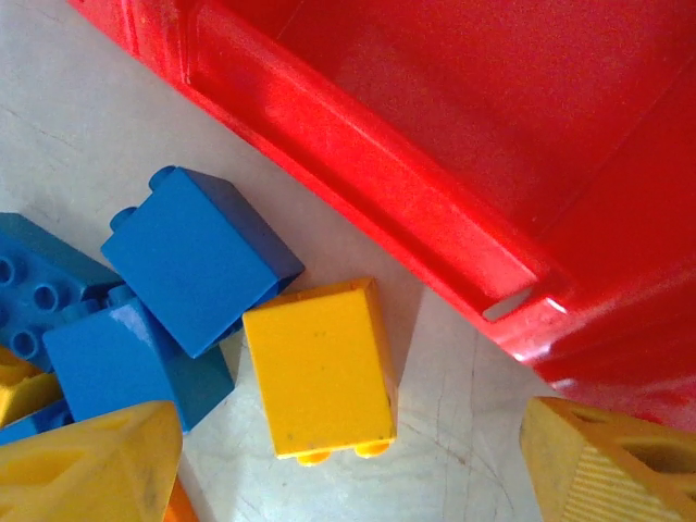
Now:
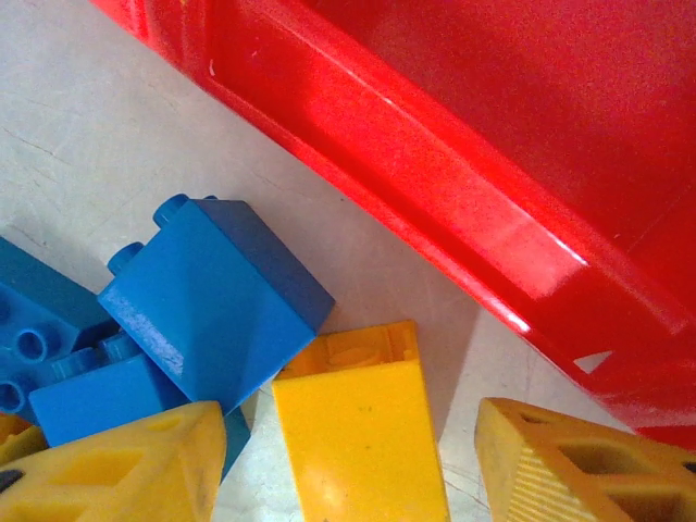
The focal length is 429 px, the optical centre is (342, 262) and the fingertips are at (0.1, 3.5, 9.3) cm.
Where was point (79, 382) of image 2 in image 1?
[84, 324]
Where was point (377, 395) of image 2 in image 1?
[330, 321]
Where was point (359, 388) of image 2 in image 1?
[317, 317]
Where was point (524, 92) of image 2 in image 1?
[464, 109]
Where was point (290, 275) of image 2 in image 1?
[261, 235]
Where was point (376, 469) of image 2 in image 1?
[330, 386]
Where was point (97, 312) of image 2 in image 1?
[99, 275]
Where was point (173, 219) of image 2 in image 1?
[163, 183]
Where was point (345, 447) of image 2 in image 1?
[304, 368]
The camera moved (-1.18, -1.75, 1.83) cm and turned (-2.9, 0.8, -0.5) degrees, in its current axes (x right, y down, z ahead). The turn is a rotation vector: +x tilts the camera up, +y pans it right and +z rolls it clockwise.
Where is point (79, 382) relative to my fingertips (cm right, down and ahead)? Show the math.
Same point in image 1: (84, 324)
Lens distortion: small
Without the rotation = (84, 324) rotated by (2.9, -0.8, 0.5) degrees = (77, 300)
Shift in y = 300 - 382 = -82 px
Pixels from centre = 300 - 262 = 38 px
Depth = (focal length * move down - pixels from centre * move ahead) / shift = (429 * (-1.75) - 38 * 1.83) / (-82) = (-750.75 - 69.54) / (-82) = -820.29 / (-82) = 10.0 cm
Right of the camera = (x - centre x) * depth / focal length = (79 - 342) * 10.0 / 429 = -6.1 cm
Down from the camera = (y - centre y) * depth / focal length = (382 - 262) * 10.0 / 429 = 2.8 cm
Offset = (right, down, depth) - fingertips = (-6.1, 2.8, 10.0) - (0.1, 3.5, 9.3) = (-6.2, -0.7, 0.7) cm
Between the fingers? no
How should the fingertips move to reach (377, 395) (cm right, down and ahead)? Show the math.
Same point in image 1: (330, 321)
Lens distortion: small
Without the rotation = (330, 321) rotated by (2.9, -0.8, 0.5) degrees = (324, 299)
Shift in y = 299 - 395 = -96 px
Pixels from centre = 299 - 262 = 37 px
Depth = (focal length * move down - pixels from centre * move ahead) / shift = (429 * (-1.75) - 37 * 1.83) / (-96) = (-750.75 - 67.71) / (-96) = -818.46 / (-96) = 8.5 cm
Right of the camera = (x - centre x) * depth / focal length = (377 - 342) * 8.5 / 429 = 0.7 cm
Down from the camera = (y - centre y) * depth / focal length = (395 - 262) * 8.5 / 429 = 2.6 cm
Offset = (right, down, depth) - fingertips = (0.7, 2.6, 8.5) - (0.1, 3.5, 9.3) = (0.6, -0.9, -0.8) cm
Between the fingers? maybe
